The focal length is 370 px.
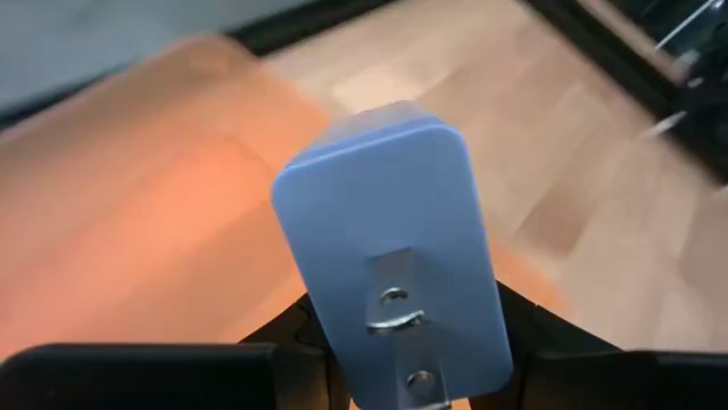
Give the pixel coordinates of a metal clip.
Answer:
(391, 273)

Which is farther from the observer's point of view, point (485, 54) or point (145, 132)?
point (485, 54)

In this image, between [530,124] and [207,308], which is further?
[530,124]

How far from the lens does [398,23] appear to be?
0.374 metres

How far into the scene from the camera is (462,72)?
0.374m

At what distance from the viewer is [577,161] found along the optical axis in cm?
37.2

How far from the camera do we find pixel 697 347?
0.311 metres

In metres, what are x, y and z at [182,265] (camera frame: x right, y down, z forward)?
(-0.104, 0.032, 0.207)

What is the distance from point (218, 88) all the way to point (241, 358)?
263 mm

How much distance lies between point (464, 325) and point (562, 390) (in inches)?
0.64

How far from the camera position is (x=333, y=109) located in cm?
29.4

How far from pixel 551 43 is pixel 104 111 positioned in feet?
1.592

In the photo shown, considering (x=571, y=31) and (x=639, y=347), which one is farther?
(x=571, y=31)

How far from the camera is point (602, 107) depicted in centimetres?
43.6

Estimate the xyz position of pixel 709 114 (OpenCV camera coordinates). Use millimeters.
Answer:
(405, -112, 432)

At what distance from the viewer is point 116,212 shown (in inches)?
8.16

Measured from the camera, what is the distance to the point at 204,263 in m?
0.211

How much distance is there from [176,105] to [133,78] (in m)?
0.029
